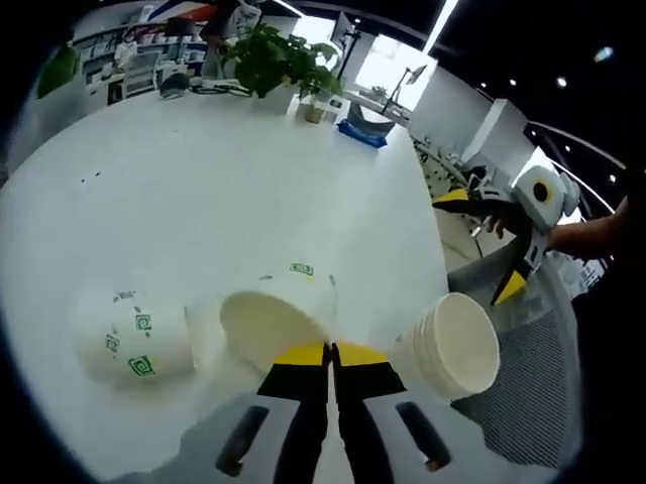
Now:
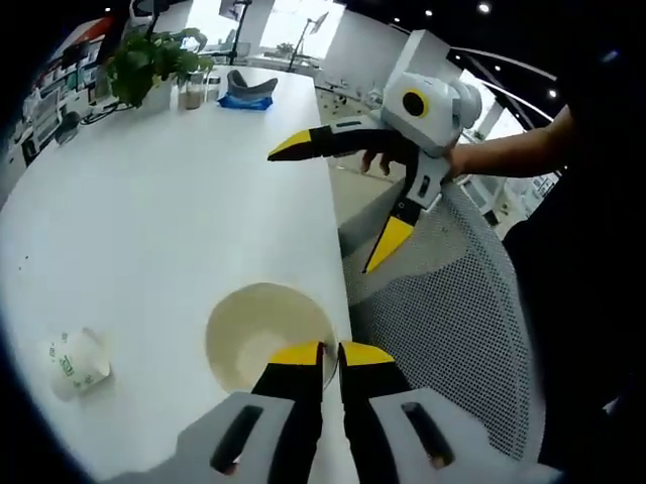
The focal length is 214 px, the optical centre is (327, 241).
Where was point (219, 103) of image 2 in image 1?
[338, 127]
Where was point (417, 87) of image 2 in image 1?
[546, 180]
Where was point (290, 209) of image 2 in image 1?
[411, 248]
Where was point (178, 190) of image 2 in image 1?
[309, 192]
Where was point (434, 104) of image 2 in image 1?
[554, 195]
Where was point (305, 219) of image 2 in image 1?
[422, 261]
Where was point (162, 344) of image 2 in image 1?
hidden
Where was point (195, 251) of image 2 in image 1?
[329, 257]
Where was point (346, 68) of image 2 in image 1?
[432, 125]
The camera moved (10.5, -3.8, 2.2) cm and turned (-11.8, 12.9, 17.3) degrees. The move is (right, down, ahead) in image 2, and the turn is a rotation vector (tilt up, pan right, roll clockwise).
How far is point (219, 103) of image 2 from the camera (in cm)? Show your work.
In image 1: (338, 127)
Lens distortion: too large to triangulate
Estimated depth ≈ 51.0 cm
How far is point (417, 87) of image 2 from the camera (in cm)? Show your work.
In image 1: (546, 180)
Lens distortion: too large to triangulate
Estimated depth ≈ 13.5 cm
